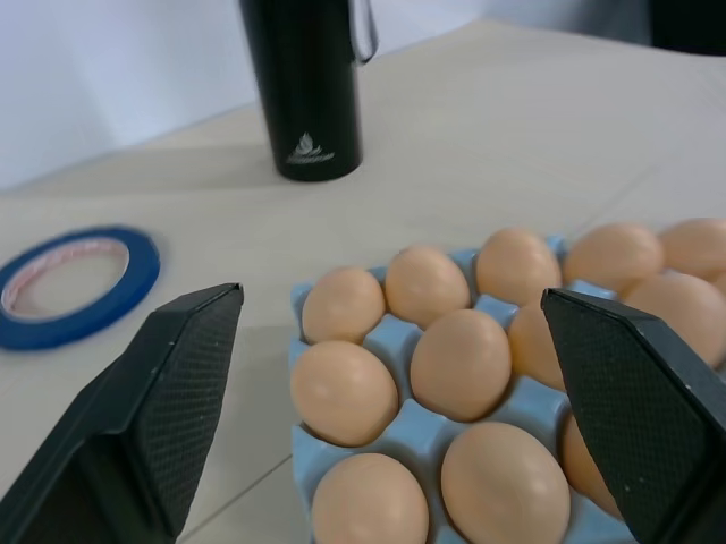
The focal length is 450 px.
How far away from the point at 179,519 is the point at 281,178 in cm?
34.7

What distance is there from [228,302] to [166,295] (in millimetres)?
218

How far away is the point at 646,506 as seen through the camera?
2.62 inches

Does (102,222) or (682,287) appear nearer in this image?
(682,287)

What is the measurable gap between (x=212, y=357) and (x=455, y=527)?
10.7 centimetres

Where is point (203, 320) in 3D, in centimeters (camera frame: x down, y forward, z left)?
(0.9, 8.0, 2.8)

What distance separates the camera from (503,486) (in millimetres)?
138

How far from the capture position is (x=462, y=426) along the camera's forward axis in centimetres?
16.0

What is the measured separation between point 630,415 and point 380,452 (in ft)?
0.342

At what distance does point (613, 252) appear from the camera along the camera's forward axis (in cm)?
20.6

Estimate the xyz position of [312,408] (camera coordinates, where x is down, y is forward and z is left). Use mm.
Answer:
(49, 162, 18)

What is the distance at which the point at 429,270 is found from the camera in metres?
0.205

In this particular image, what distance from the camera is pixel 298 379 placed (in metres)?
0.174

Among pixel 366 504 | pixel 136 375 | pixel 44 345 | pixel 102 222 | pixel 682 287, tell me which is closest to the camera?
pixel 136 375

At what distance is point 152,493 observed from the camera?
0.062 m

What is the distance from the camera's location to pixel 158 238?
339 mm

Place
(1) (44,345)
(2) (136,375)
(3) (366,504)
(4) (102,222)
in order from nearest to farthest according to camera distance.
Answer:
(2) (136,375), (3) (366,504), (1) (44,345), (4) (102,222)

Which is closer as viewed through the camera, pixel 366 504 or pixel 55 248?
pixel 366 504

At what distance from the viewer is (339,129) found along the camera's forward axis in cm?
35.9

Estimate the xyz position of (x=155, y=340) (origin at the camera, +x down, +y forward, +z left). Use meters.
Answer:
(0.011, 0.070, 0.032)

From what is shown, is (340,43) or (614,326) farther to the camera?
(340,43)

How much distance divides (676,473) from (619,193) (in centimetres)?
31.4

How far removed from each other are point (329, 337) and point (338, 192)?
0.642ft
